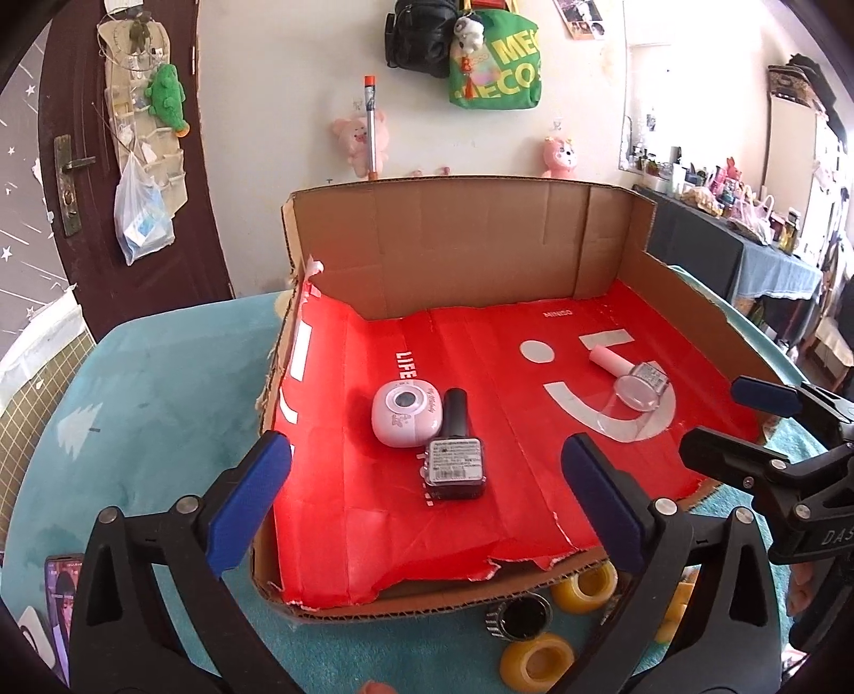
<question>is the dark polish bottle located at (455, 465) thinner than 1 centimetre across</question>
<answer>no</answer>
<question>is the white round case located at (407, 414) thinner than 8.4 centimetres across</question>
<answer>yes</answer>
<question>Can you measure the pink polish bottle located at (619, 364) to the white round case located at (407, 414)? (Unit: cm) Leave out the unit.</question>
<answer>18.6</answer>
<question>What distance is the dark polish bottle located at (455, 465) from the camera at? (Unit: cm) Leave out the unit.</question>
<answer>17.5</answer>
